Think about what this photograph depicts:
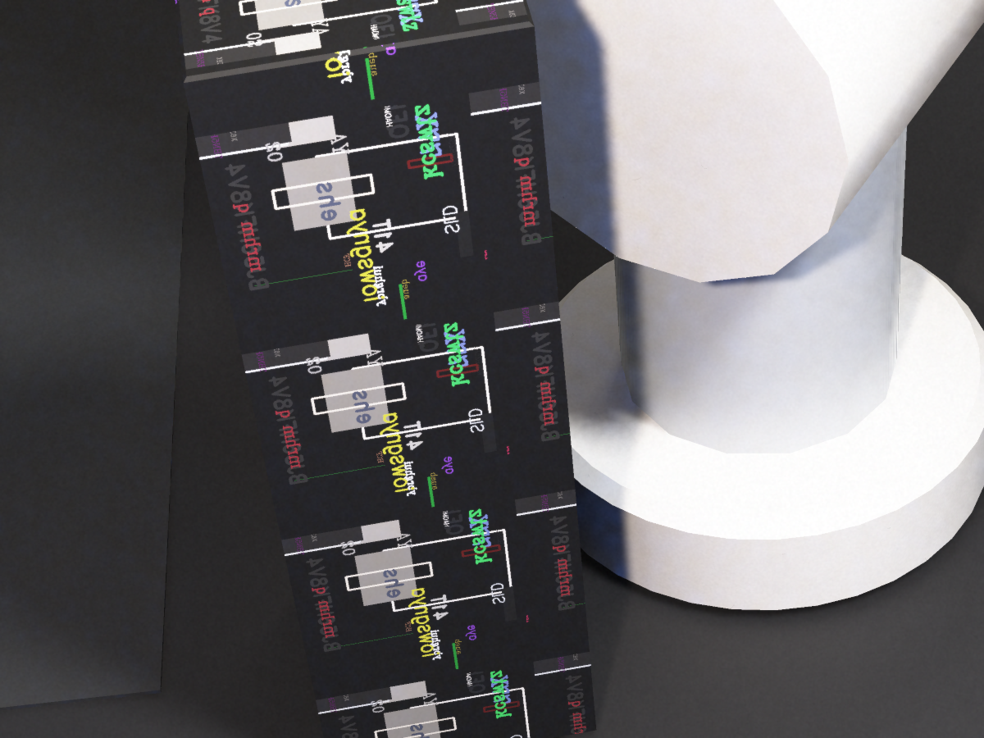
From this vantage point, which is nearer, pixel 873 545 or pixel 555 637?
pixel 555 637

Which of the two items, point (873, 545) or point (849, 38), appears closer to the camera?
point (849, 38)

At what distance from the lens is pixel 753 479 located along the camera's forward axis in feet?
1.968

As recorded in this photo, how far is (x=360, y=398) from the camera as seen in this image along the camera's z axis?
0.500m

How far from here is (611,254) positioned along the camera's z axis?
0.726m

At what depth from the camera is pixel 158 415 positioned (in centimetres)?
68.8

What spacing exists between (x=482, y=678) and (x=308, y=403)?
0.104 meters

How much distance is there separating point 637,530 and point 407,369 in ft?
0.418

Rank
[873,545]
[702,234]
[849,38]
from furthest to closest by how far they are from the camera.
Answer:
1. [873,545]
2. [702,234]
3. [849,38]

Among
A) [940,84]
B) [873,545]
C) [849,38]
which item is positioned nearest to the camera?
[849,38]

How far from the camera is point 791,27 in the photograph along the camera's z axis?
48.5 cm

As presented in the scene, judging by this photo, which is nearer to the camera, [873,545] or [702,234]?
[702,234]

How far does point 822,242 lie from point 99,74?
34.9 centimetres

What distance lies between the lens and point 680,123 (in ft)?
1.703

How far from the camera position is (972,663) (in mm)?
594

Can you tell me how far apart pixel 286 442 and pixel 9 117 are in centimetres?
34.3

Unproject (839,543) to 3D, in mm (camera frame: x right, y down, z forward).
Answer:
(89, 45, 593)

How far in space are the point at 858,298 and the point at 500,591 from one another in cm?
11.9

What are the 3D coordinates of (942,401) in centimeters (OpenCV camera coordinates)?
(12.0, 0.9, 61.5)

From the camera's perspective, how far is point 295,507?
1.702ft

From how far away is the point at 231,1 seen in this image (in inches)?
18.01

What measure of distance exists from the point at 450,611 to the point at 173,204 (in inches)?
10.19

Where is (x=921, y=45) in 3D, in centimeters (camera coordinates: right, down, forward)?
(9.7, -7.3, 52.2)
